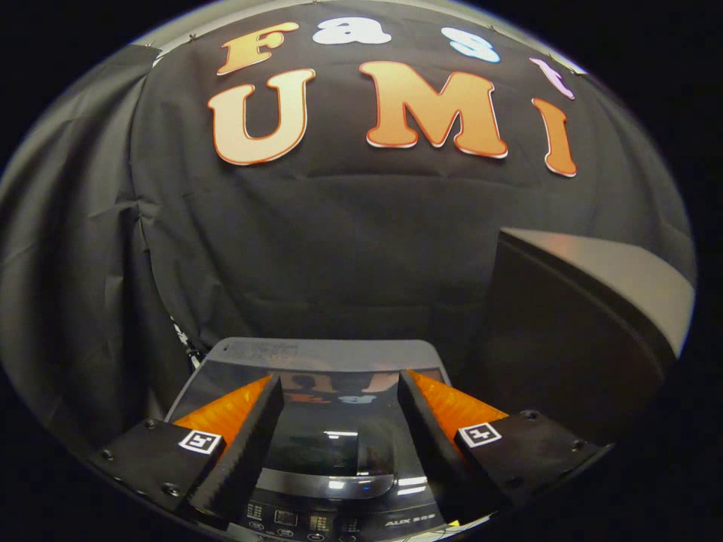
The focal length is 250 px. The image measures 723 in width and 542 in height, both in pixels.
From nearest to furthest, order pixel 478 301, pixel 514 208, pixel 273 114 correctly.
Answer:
pixel 273 114 < pixel 514 208 < pixel 478 301

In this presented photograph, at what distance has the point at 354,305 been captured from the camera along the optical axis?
664mm

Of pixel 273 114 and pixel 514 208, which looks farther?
pixel 514 208

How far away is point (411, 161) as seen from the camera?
507 mm

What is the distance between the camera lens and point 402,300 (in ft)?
2.13

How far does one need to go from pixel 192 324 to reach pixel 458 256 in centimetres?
85.8

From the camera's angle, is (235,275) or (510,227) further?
(235,275)

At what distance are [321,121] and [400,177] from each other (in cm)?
24.1

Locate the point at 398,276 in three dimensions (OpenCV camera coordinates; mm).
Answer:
(93, 16, 622)

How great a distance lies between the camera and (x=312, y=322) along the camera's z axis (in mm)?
697

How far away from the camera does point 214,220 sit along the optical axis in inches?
23.36

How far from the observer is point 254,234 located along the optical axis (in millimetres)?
606

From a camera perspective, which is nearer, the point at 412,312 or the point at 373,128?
the point at 373,128

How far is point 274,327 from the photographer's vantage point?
720 millimetres

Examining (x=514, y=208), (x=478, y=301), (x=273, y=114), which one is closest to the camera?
(x=273, y=114)

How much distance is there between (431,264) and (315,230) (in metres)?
0.30

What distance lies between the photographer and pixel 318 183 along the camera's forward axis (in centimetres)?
53.8

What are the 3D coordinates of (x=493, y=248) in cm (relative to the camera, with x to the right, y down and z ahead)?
(34.7, -7.1, 57.9)

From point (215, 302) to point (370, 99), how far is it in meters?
0.82

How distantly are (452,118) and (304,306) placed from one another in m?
0.70

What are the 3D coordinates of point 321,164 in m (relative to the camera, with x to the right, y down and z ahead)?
(-0.086, -0.285, 0.519)

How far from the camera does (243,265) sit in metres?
0.64

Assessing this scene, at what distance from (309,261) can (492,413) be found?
1.899ft
